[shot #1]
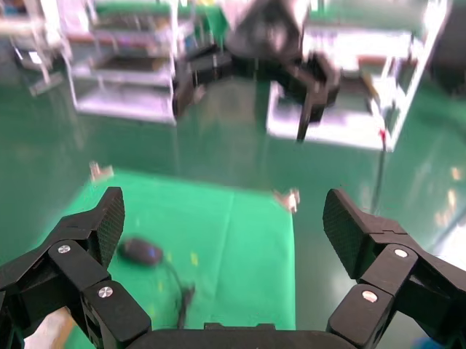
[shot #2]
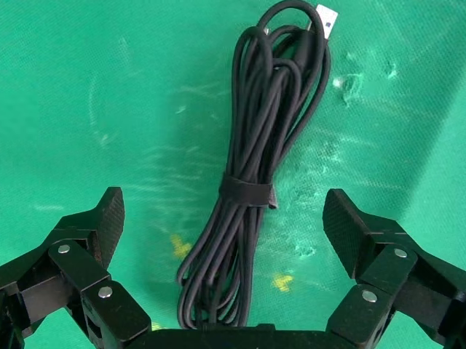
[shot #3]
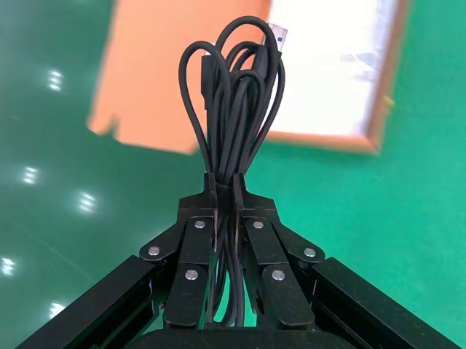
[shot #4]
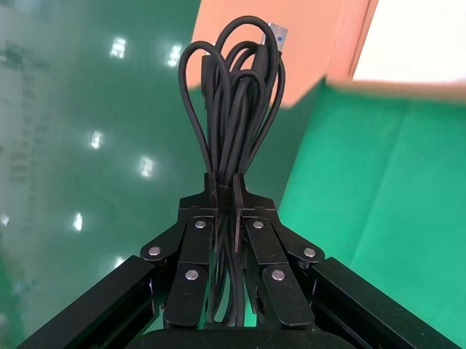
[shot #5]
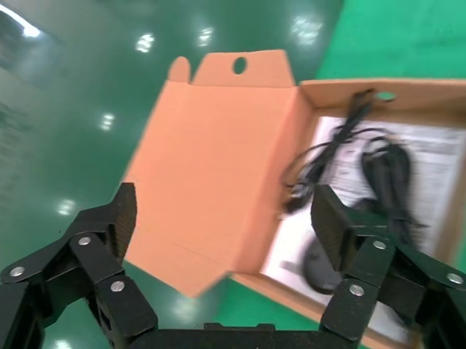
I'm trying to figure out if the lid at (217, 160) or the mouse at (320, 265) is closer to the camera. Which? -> The mouse
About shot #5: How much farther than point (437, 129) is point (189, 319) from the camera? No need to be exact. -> 8 cm
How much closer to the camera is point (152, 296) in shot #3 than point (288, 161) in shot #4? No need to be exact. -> 36 cm
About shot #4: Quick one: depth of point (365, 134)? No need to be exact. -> 40 cm
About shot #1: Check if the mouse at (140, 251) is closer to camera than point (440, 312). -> No
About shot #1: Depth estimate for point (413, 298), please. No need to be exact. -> 11 cm
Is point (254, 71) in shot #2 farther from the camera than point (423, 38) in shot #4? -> No
